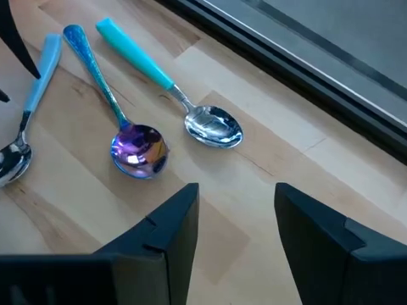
Prompt: Is the teal handle at pixel (144, 62) farther from the camera than the purple spoon at pixel (138, 152), or is it the other way around?
Response: the teal handle

Prompt: Say how much deeper the surface at (286, 161) sits than the surface at (168, 220). Round it.
Response: 0.16 m

Prompt: How far is the teal handle at pixel (144, 62) located from the purple spoon at pixel (138, 152)? Round it.
Response: 0.11 m

Prompt: Find the depth of the surface at (58, 242). Round it.
Response: 0.21 m

Prompt: How far back from the lens is the surface at (166, 90)? Round it.
Response: 0.27 m

Prompt: Where along the depth axis is the surface at (369, 176), counting from the camera? Round it.
Response: 0.23 m

